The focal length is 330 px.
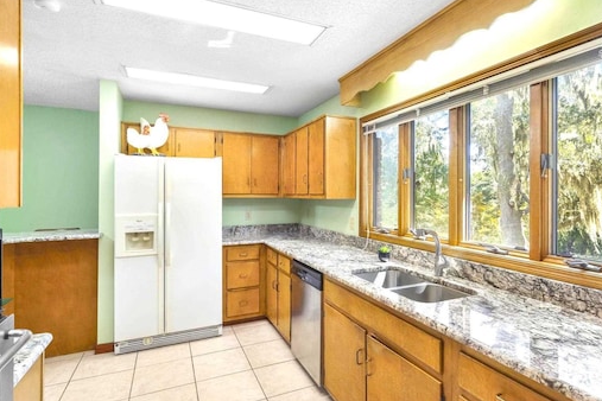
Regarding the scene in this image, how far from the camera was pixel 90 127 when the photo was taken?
4436 millimetres

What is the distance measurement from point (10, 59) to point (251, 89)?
7.82 feet

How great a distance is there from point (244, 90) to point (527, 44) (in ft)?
8.55

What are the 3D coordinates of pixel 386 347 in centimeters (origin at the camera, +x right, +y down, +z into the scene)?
(45, 76, 169)

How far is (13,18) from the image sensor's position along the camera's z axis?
4.05 feet

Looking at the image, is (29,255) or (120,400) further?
(29,255)

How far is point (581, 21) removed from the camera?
4.38ft

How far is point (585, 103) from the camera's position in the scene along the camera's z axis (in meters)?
1.42

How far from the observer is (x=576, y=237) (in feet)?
4.81

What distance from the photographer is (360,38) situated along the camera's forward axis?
217 centimetres

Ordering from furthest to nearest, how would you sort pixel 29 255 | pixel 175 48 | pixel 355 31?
pixel 29 255 > pixel 175 48 > pixel 355 31

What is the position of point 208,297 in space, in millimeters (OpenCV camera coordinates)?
(-922, 976, 3463)

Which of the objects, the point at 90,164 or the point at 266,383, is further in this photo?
the point at 90,164

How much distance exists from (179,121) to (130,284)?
1.97 m

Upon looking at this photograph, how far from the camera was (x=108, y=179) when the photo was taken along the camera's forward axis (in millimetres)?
3318

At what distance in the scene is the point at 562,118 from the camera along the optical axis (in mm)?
1518

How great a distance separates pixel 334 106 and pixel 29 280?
328 cm

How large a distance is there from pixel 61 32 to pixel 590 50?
9.95 feet

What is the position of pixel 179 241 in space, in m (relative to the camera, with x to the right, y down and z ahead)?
(-1.17, 0.40, 3.35)

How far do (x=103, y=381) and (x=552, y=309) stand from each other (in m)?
3.13

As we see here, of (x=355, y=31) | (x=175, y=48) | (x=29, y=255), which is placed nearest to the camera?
(x=355, y=31)

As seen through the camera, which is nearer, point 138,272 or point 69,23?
point 69,23

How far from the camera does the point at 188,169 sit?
11.0 feet
